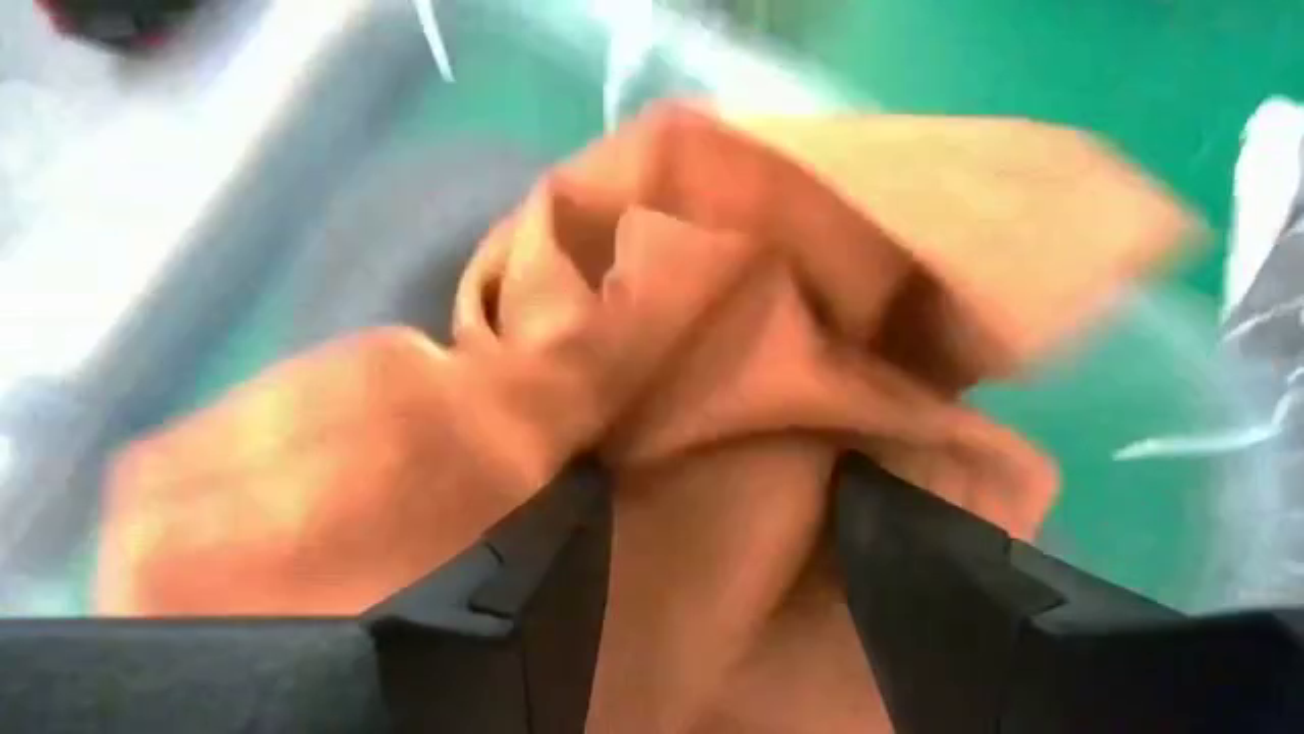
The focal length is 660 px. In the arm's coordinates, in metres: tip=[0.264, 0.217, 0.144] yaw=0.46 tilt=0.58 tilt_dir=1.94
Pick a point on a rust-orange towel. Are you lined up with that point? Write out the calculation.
Rust-orange towel: pixel (754, 284)
Where the gripper would land: (719, 488)
Offset right in the picture ≈ 0.002 m
Offset up in the picture ≈ 0.027 m
Picture right, in the arm's axes = (cos(yaw), sin(yaw)) = (cos(0.46), sin(0.46)) = (0.896, 0.444)
Picture up, in the arm's axes = (-sin(yaw), cos(yaw)) = (-0.444, 0.896)
Move = offset right × picture right + offset up × picture up = 0.002 × (0.896, 0.444) + 0.027 × (-0.444, 0.896) = (-0.010, 0.025) m
Target = tip + move = (0.264, 0.217) + (-0.010, 0.025) = (0.254, 0.242) m
Distance to move = √((-0.010)² + 0.025²) = 0.027 m
Lined up (within 0.02 m)? 0.027 ≥ 0.02, so no
